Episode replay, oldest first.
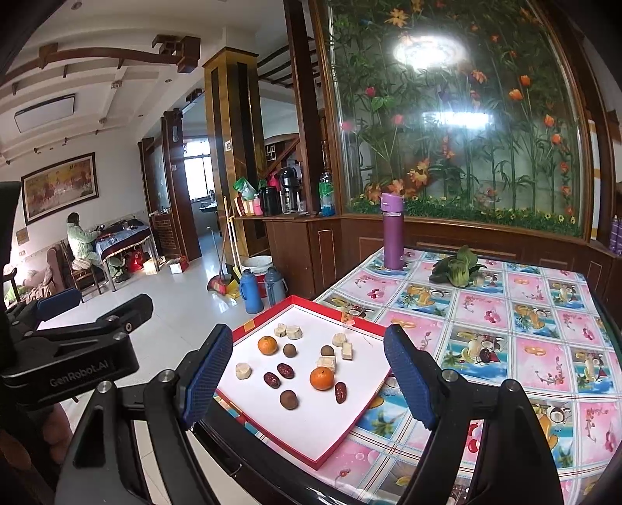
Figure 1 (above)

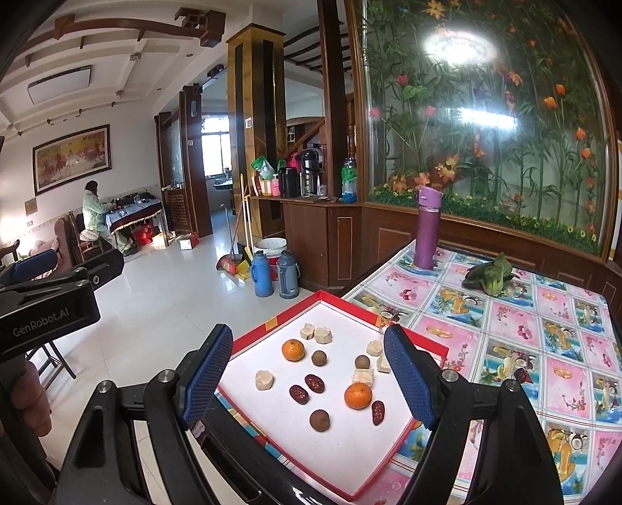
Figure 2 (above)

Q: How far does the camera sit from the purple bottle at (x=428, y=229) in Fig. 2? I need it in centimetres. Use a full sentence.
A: The camera is separated from the purple bottle at (x=428, y=229) in Fig. 2 by 57 cm.
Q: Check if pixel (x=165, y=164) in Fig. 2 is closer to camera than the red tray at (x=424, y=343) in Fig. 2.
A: No
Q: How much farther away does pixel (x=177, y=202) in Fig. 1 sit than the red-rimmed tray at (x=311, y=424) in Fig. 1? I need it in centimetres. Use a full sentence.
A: The extra depth of pixel (x=177, y=202) in Fig. 1 over the red-rimmed tray at (x=311, y=424) in Fig. 1 is 296 cm.
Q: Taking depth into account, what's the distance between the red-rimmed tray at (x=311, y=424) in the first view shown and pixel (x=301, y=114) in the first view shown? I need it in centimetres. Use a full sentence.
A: A straight line from the red-rimmed tray at (x=311, y=424) in the first view shown to pixel (x=301, y=114) in the first view shown would be 181 cm long.
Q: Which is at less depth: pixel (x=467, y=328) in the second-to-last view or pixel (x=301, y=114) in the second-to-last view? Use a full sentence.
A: Of pixel (x=467, y=328) in the second-to-last view and pixel (x=301, y=114) in the second-to-last view, the camera is closer to pixel (x=467, y=328) in the second-to-last view.
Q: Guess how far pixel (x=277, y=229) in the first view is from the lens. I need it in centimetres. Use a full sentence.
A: Pixel (x=277, y=229) in the first view has a depth from the camera of 184 cm.
